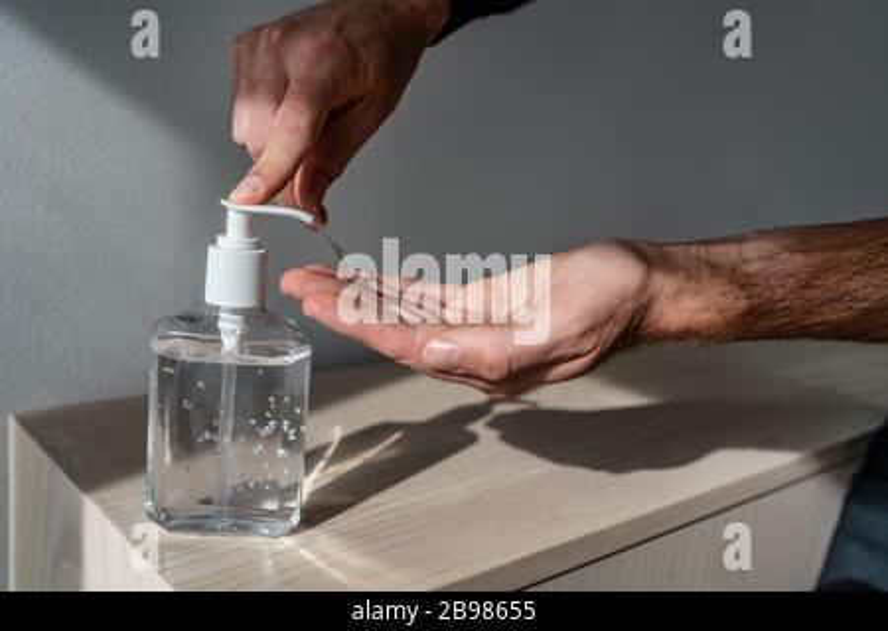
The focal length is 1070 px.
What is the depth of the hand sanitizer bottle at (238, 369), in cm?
59.1
